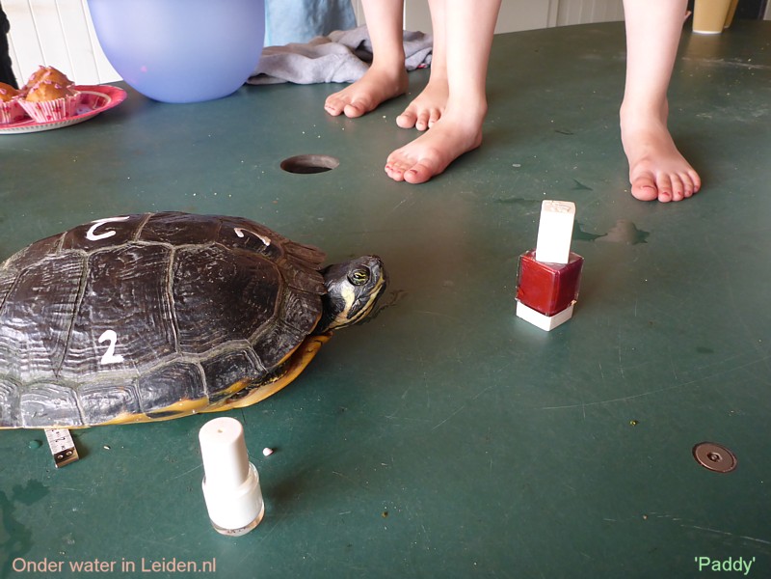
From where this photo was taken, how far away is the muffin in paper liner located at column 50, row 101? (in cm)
Maybe 85.3 cm.

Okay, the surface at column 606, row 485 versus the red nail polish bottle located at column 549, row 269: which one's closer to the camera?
Going with the surface at column 606, row 485.

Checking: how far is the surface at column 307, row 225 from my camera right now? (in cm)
The camera is 66.9 cm from the surface at column 307, row 225.

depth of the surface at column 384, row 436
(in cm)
Its depth is about 48.5 cm.

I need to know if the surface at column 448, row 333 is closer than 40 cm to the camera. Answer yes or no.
No

